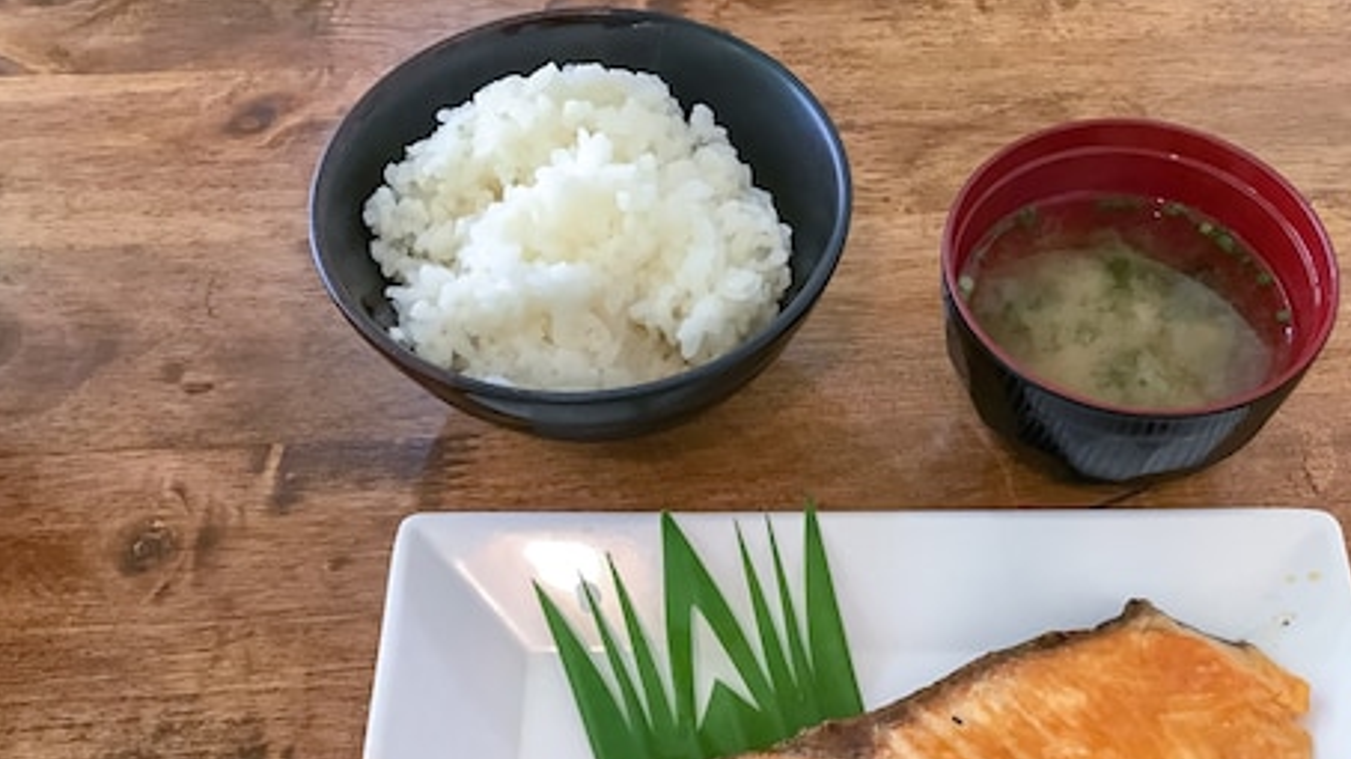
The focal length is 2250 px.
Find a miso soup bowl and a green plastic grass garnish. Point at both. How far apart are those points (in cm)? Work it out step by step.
Miso soup bowl: at (1159, 186), depth ≈ 58.5 cm
Green plastic grass garnish: at (674, 689), depth ≈ 54.9 cm
Offset across the image ≈ 17.8 cm
Depth offset = 58.5 − 54.9 = 3.6 cm
Total distance = √(offset across the image² + depth offset²) = √(17.8² + 3.6²) = 18.2 cm
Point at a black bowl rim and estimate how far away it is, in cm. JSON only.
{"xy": [605, 394], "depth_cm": 53.9}
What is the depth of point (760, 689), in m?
0.55
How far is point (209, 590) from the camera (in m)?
0.58
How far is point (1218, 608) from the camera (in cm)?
55.7
